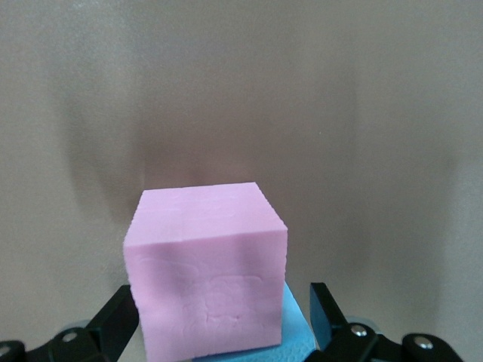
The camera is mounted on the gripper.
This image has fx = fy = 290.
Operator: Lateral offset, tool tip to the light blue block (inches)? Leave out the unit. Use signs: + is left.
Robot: -1.4
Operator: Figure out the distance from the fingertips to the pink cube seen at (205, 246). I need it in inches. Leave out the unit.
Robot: 2.7
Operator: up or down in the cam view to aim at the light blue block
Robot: down
